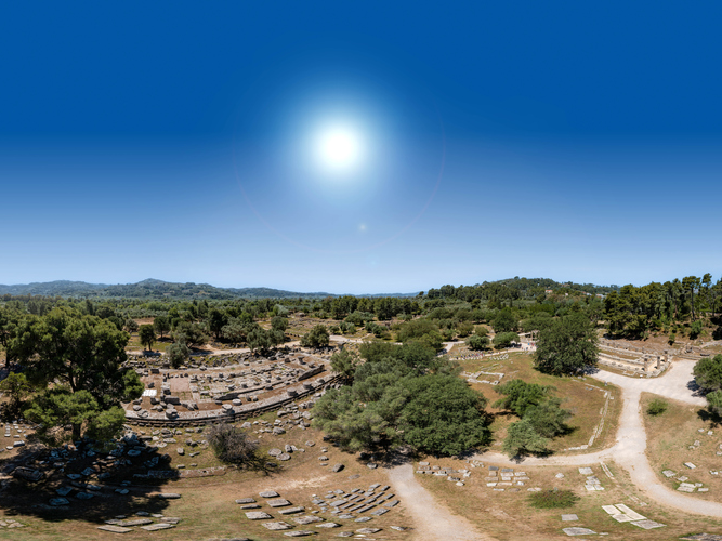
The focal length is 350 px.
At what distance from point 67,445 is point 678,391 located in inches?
2528

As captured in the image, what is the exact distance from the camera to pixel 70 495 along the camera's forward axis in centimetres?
2331

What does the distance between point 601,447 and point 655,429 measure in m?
7.30

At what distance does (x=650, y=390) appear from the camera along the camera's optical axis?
42794 millimetres

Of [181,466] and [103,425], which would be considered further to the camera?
[181,466]

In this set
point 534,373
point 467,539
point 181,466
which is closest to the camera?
point 467,539

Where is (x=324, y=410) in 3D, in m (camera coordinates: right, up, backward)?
(-3.55, -13.99, -34.44)

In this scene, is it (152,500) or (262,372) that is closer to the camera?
(152,500)

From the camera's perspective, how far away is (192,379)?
171 ft

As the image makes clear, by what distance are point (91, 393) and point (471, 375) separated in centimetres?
4910

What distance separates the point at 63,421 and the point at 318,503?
1812 centimetres

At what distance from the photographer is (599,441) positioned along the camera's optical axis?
107ft

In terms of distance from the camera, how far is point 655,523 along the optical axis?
19.9 meters

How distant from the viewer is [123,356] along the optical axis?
2821 centimetres

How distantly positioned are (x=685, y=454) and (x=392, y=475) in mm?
25301

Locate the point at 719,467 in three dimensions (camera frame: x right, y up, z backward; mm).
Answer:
(28232, -15617, -25931)

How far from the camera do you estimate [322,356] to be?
2755 inches

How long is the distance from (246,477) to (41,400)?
49.9ft

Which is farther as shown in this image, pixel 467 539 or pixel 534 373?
pixel 534 373

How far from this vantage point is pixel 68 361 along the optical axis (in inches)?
1095

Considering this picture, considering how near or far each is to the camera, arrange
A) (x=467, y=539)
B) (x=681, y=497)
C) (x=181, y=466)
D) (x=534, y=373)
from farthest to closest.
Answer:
(x=534, y=373)
(x=181, y=466)
(x=681, y=497)
(x=467, y=539)

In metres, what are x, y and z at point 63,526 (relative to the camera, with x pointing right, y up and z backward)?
(-15.01, -13.01, -18.17)

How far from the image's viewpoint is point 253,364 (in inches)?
2524
